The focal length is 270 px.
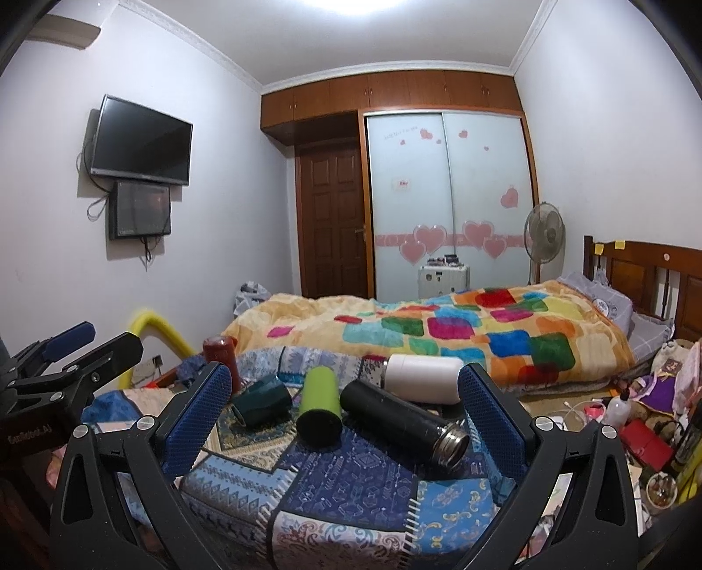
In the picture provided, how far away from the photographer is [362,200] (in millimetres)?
2862

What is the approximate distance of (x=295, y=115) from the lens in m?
2.224

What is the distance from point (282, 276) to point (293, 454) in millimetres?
2717

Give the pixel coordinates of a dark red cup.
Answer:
[220, 356]

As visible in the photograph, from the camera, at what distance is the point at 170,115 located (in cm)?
113.9

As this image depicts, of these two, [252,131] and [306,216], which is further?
[306,216]

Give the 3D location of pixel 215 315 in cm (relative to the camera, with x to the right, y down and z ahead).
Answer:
(-93.7, 18.4, 183.3)

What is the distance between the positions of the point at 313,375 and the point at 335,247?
264.6 centimetres

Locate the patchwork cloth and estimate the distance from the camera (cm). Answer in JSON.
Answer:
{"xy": [351, 496], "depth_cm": 24.6}

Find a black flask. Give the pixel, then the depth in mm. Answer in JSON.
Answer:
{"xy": [402, 421], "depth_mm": 314}

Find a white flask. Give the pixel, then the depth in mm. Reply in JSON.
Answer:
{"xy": [424, 377], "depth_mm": 413}

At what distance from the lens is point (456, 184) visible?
2043 mm

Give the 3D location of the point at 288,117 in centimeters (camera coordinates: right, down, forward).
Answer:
(-54.7, -170.7, 224.5)

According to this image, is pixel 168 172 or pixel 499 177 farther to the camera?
pixel 499 177

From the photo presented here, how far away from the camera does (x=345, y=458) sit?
0.316 meters

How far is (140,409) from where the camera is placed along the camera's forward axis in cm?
49.3

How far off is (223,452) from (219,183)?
6.606ft

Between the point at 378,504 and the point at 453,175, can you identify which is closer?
the point at 378,504

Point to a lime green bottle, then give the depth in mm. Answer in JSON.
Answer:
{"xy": [321, 408], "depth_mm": 344}

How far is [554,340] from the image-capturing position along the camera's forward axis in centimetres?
67.9

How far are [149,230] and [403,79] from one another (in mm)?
2416

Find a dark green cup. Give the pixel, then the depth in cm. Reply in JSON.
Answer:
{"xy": [262, 400], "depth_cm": 39.0}

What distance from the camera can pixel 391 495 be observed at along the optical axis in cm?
24.3
